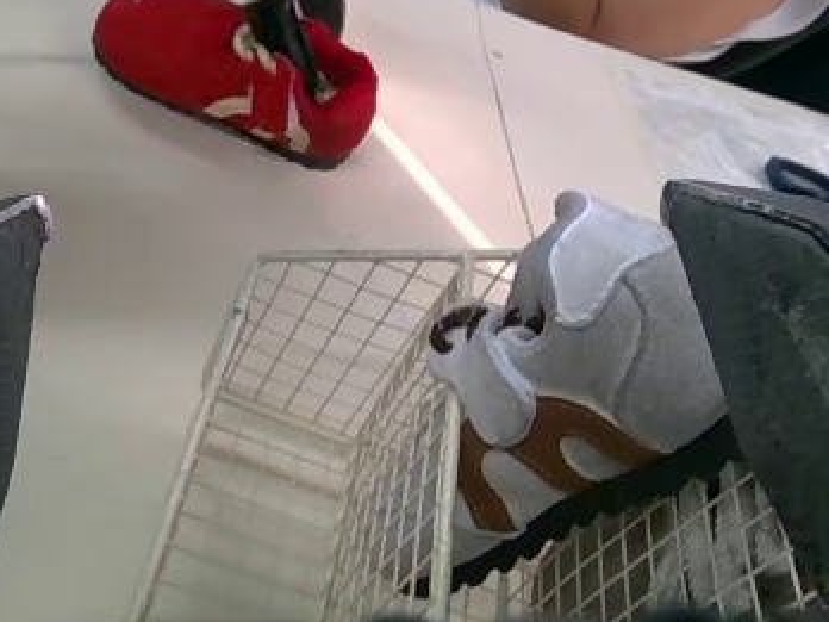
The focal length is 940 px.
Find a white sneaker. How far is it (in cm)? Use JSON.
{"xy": [589, 389], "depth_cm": 21.4}
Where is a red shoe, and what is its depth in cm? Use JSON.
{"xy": [182, 48], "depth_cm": 50.5}
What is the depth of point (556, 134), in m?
0.636
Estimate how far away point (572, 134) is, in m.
0.644
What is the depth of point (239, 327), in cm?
32.7
